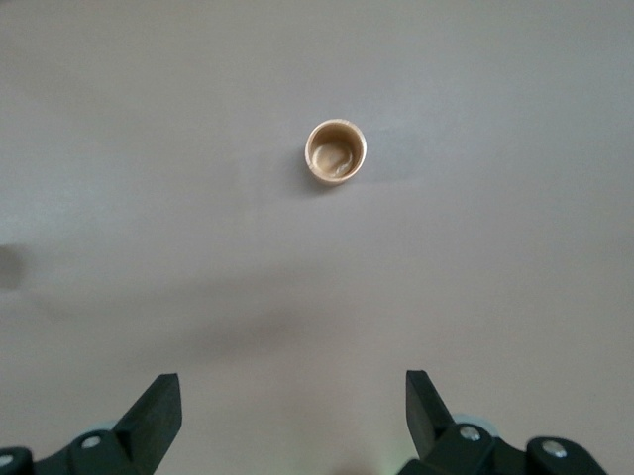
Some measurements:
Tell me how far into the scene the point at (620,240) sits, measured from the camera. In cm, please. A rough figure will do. approximately 64cm
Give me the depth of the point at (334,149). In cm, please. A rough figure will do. approximately 62cm
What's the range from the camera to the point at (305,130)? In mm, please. approximately 625mm
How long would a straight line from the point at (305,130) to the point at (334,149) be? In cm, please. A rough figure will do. approximately 6cm
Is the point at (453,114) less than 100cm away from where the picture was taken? yep
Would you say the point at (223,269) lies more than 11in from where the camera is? yep
